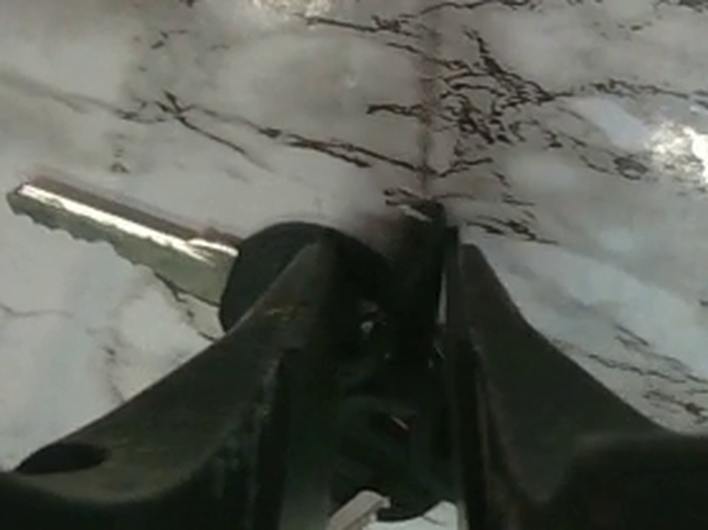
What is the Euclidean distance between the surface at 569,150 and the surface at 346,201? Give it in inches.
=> 1.4
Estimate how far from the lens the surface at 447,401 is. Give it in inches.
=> 6.4
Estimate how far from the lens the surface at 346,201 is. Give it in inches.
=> 6.1
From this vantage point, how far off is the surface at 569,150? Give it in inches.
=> 5.7
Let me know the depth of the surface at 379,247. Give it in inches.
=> 6.2
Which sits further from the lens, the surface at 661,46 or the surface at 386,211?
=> surface at 386,211
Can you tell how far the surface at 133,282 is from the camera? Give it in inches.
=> 6.7
